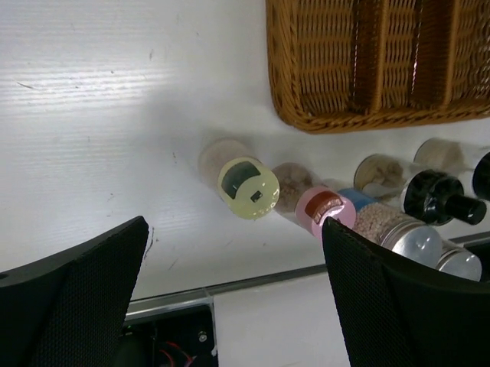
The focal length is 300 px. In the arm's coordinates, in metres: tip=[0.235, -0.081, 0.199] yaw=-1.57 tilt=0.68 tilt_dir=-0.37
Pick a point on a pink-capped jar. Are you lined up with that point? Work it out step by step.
Pink-capped jar: pixel (307, 202)
Spot straight below the gripper: (191, 158)
Gap right in the picture ≈ 0.098 m
Gap up in the picture ≈ -0.031 m
Picture right, in the arm's axes = (cos(yaw), sin(yaw)) = (cos(-1.57), sin(-1.57)) = (0.001, -1.000)
Picture up, in the arm's axes = (-sin(yaw), cos(yaw)) = (1.000, 0.001)
Move = gap right × picture right + gap up × picture up = 0.098 × (0.001, -1.000) + (-0.031) × (1.000, 0.001) = (-0.031, -0.098) m
Target = tip + move = (0.235, -0.081) + (-0.031, -0.098) = (0.204, -0.179) m
Length of the move = √((-0.031)² + (-0.098)²) = 0.103 m
Lined up (within 0.02 m)? 0.103 ≥ 0.02, so no
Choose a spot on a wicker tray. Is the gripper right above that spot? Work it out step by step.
Wicker tray: pixel (356, 65)
Spot straight below the gripper: (191, 158)
Gap right in the picture ≈ 0.184 m
Gap up in the picture ≈ 0.102 m
Picture right, in the arm's axes = (cos(yaw), sin(yaw)) = (cos(-1.57), sin(-1.57)) = (0.001, -1.000)
Picture up, in the arm's axes = (-sin(yaw), cos(yaw)) = (1.000, 0.001)
Move = gap right × picture right + gap up × picture up = 0.184 × (0.001, -1.000) + 0.102 × (1.000, 0.001) = (0.102, -0.184) m
Target = tip + move = (0.235, -0.081) + (0.102, -0.184) = (0.337, -0.265) m
Length of the move = √(0.102² + (-0.184)²) = 0.210 m
Lined up (within 0.02 m)? 0.210 ≥ 0.02, so no
